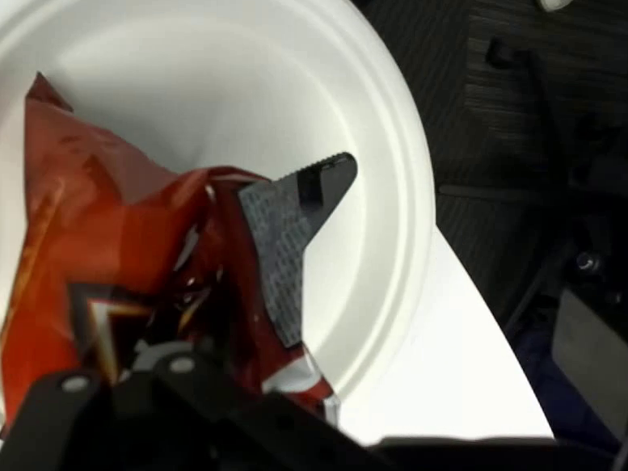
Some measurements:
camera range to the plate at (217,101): 24 cm
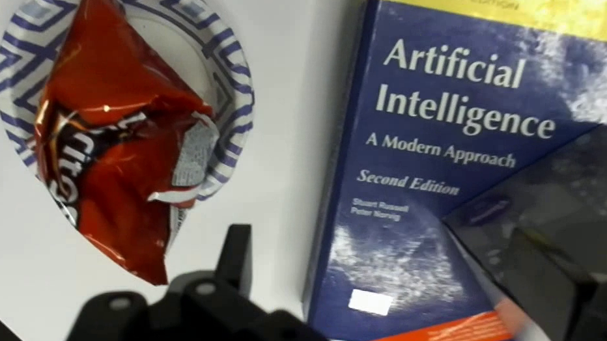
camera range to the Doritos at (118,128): 24 cm
